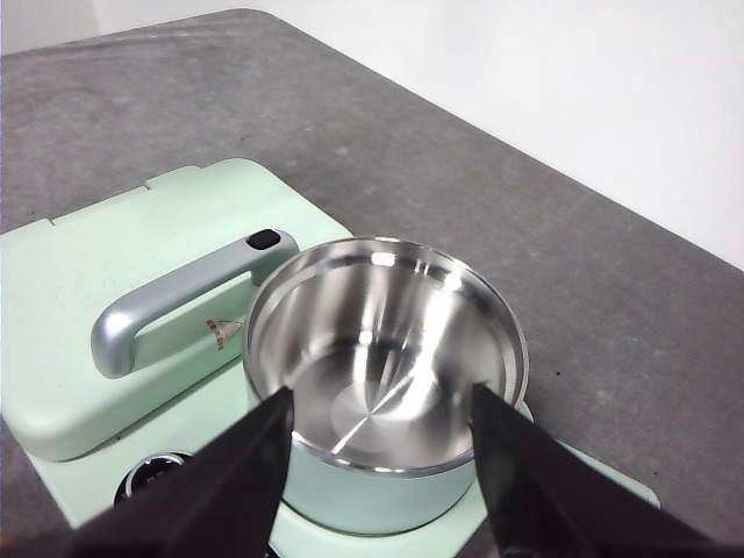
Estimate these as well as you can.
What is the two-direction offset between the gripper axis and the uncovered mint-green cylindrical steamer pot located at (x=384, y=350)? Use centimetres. right 0.2, down 10.8
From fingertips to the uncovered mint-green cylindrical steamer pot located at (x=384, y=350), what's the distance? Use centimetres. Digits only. 24.3
